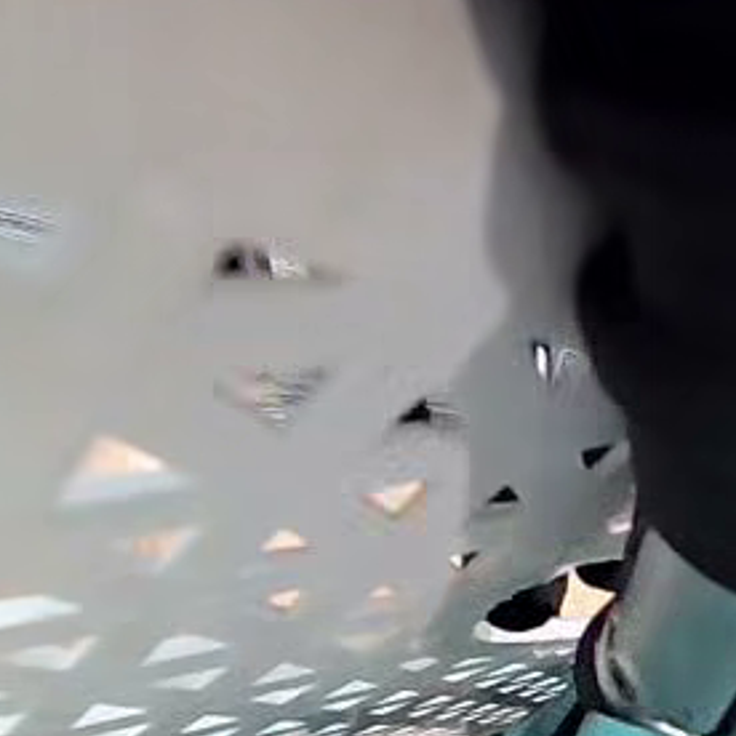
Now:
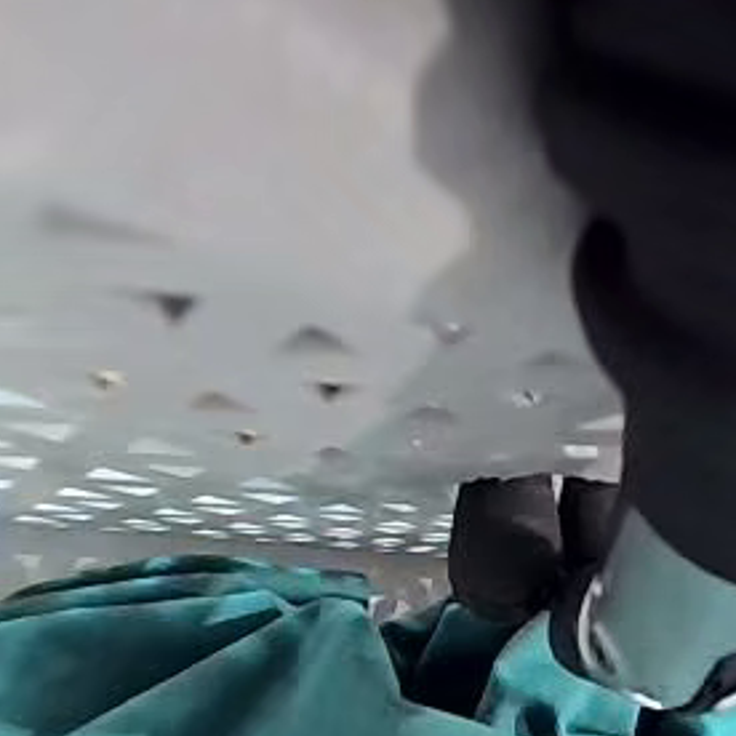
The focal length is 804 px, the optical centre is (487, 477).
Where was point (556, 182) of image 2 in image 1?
on the gripper
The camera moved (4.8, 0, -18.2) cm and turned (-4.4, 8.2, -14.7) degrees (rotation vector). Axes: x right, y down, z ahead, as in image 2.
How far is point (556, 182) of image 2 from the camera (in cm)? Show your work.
Same point in image 1: it moves with the camera, so can't triangulate
Estimated depth ~ 5.5 cm
